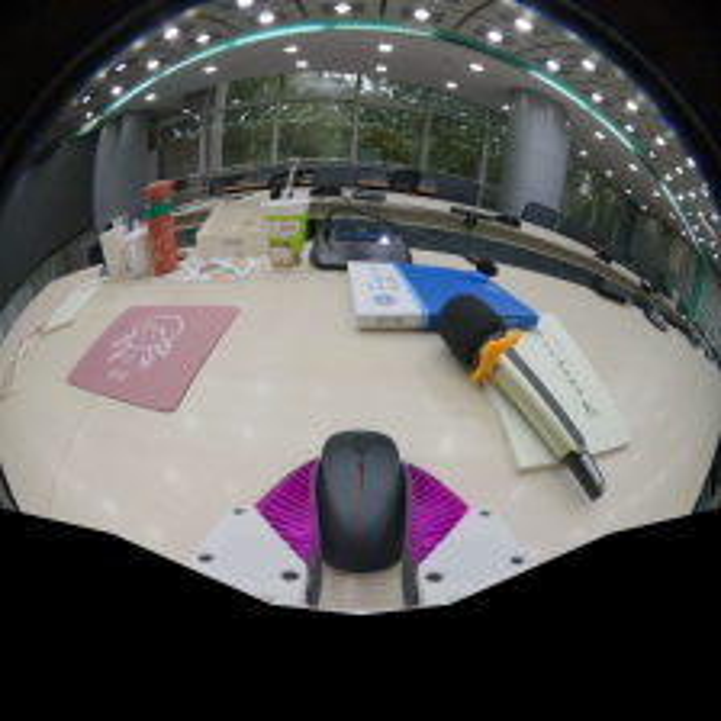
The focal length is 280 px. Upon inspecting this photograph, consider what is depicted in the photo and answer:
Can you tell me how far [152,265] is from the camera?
19.80 inches

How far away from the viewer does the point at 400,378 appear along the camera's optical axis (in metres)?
0.300

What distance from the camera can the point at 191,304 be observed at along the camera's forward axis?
0.400m

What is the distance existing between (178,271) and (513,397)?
0.670 m

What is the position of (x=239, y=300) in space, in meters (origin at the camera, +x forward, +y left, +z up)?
(0.415, 0.193, 0.094)

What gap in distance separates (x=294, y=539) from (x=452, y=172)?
5.876m

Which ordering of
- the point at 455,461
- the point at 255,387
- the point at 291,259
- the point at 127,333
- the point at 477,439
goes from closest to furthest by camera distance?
the point at 455,461 → the point at 477,439 → the point at 255,387 → the point at 127,333 → the point at 291,259

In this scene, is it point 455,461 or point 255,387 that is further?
point 255,387

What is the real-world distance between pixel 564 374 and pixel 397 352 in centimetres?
23.8

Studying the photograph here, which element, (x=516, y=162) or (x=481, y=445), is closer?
(x=481, y=445)

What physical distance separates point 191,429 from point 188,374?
0.262ft

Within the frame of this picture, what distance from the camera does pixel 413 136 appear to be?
3.853 meters

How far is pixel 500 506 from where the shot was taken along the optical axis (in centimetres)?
18.4

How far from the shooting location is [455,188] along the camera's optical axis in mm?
2685

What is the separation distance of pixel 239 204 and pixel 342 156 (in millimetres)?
4720

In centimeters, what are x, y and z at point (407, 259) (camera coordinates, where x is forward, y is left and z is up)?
(55.7, -9.6, 21.0)

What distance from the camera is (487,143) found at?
3.811m

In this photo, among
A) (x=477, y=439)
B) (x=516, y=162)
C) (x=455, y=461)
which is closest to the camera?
(x=455, y=461)

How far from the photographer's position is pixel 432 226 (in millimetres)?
1524

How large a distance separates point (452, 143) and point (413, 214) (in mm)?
4299

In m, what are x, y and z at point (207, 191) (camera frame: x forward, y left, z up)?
(3.984, 2.884, 3.161)

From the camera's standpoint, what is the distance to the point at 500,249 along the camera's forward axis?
2.868 metres

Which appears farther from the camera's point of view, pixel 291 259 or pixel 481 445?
pixel 291 259
